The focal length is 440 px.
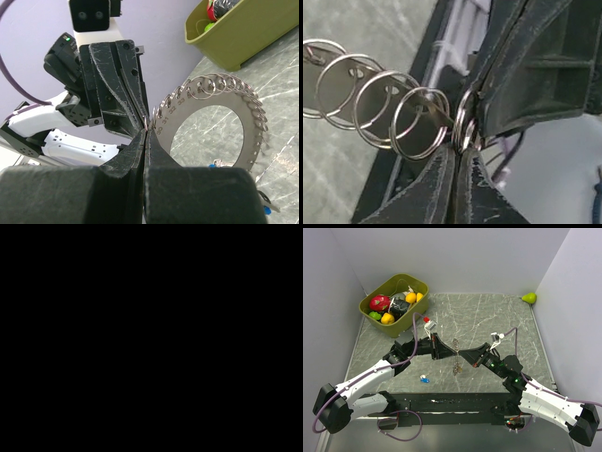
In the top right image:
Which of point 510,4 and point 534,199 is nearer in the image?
point 510,4

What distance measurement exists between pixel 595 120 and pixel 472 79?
80.1 cm

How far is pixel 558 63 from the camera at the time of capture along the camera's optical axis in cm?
18.4

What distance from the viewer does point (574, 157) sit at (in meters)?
0.77

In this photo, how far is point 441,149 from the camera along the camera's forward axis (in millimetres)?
139

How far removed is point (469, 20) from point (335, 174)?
38.8 cm

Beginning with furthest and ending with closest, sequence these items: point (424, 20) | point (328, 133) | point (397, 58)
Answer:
point (424, 20) > point (397, 58) > point (328, 133)

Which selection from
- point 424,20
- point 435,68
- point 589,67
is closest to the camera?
point 589,67

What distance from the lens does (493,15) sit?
17.0 centimetres

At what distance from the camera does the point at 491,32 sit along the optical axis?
0.17m

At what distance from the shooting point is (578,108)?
196 mm

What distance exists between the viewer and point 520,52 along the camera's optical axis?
0.522 feet

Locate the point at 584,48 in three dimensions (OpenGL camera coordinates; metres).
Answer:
(0.058, 0.028, -0.191)

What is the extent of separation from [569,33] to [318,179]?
305 millimetres

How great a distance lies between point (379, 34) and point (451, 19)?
0.16 metres

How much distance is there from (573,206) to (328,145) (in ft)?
1.36

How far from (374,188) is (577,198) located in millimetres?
384

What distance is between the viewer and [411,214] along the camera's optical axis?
3.52 inches

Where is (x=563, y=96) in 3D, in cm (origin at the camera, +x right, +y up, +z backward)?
(5.0, 0.7, -19.7)

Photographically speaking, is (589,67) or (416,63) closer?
(589,67)

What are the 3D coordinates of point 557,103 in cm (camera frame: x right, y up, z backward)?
(4.7, 0.4, -19.5)

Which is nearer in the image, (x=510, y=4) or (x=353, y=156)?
(x=510, y=4)

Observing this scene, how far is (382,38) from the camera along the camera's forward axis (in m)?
0.57
